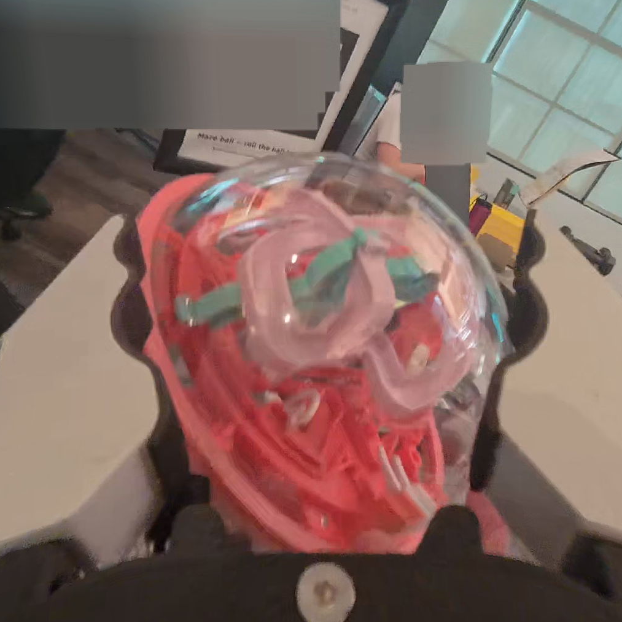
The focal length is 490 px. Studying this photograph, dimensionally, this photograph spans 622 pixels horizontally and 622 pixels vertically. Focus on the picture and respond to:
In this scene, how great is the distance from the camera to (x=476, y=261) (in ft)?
0.579

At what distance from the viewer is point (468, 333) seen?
159mm

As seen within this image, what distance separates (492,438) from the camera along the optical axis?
7.3cm

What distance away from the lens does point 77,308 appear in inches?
3.70

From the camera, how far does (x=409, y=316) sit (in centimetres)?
15.4

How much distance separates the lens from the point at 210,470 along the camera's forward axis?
131 millimetres

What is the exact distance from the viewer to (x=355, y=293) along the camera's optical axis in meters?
0.152

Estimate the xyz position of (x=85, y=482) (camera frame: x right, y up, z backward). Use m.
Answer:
(-0.028, -0.021, -0.068)

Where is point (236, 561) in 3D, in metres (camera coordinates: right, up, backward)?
(-0.008, -0.025, -0.056)

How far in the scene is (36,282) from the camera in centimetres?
171.8

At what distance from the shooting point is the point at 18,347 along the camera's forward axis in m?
0.086

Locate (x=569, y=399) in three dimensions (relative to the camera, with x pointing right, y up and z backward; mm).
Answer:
(40, -13, -76)
